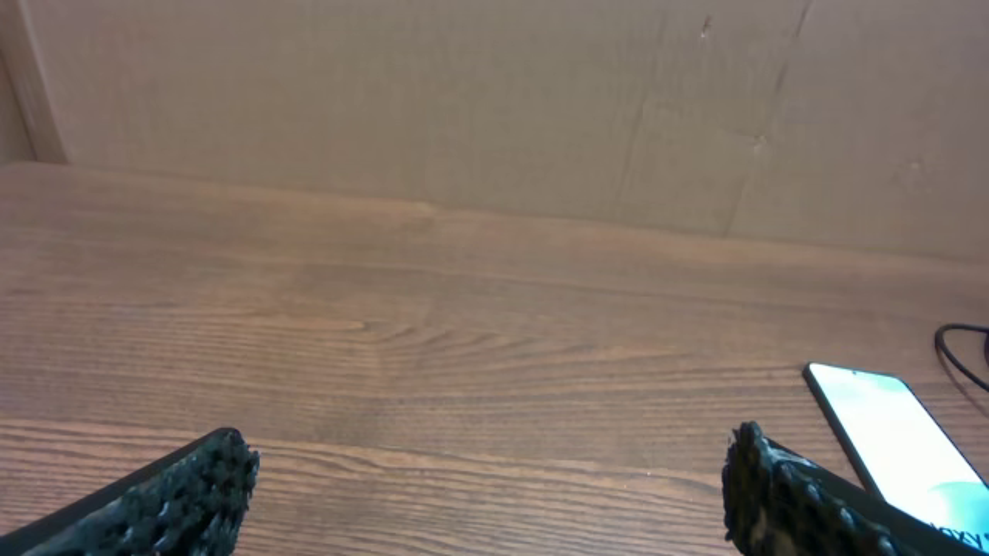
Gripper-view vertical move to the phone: down
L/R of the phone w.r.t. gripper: right
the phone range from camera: 316 mm
